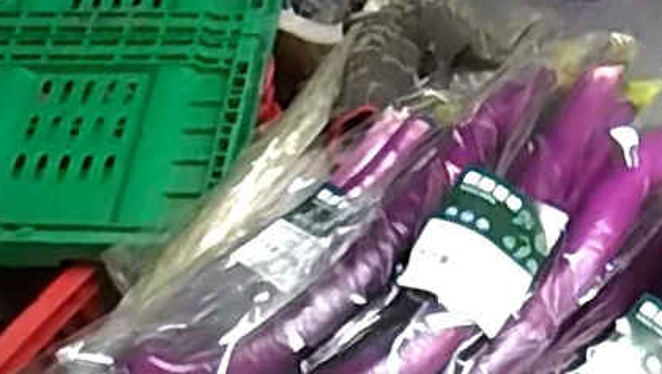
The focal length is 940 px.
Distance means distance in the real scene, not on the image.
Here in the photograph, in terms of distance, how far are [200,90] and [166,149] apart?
60 mm

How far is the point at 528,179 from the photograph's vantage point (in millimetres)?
496

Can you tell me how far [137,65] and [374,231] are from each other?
406 millimetres

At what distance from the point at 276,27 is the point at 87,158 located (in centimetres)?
20.7

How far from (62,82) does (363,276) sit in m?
0.446

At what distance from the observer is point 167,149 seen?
2.483ft

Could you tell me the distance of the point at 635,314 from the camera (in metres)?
0.459

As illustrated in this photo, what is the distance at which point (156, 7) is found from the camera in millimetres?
867

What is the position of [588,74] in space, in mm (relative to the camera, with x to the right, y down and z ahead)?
(147, -63, 532)

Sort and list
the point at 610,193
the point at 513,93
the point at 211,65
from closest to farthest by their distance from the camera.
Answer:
the point at 610,193
the point at 513,93
the point at 211,65

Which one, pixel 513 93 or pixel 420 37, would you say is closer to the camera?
pixel 513 93

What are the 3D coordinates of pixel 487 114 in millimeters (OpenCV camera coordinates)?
(90, -41, 540)

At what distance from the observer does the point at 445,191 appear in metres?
0.488

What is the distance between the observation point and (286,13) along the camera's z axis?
2.854 feet

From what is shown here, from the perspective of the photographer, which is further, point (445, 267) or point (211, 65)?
point (211, 65)

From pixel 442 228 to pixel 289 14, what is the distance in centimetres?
45.7

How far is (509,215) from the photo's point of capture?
466mm

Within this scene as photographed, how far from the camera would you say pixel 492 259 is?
0.449 metres

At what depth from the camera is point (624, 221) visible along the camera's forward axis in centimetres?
49.2

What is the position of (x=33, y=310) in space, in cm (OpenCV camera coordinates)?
(-21.5, 9.1, 70.9)

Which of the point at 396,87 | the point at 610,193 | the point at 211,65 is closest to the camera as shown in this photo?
the point at 610,193

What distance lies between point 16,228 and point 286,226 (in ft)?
0.825
